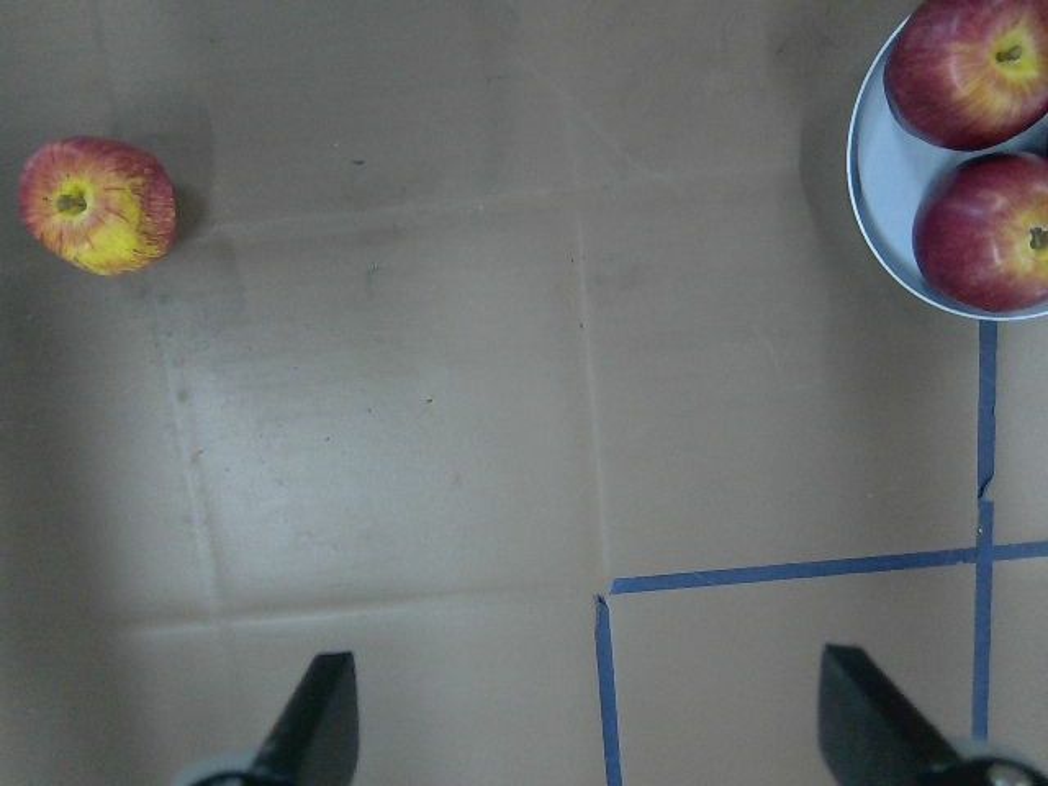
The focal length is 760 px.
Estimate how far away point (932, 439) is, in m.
0.45
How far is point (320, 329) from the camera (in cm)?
44.7
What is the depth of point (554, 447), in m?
0.46
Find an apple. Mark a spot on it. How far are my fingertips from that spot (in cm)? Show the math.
Where the fingertips would meet: at (584, 669), depth ≈ 16.0 cm
Apple: at (95, 197), depth ≈ 37.4 cm
Ahead = object depth - fingertip depth = 37.4 - 16.0 = 21.4 cm
Right of the fingertips ≈ -22.5 cm
Down from the fingertips ≈ -15.6 cm
Distance = √(ahead² + right² + down²) = √(21.4² + (-22.5)² + (-15.6)²) = 34.8 cm
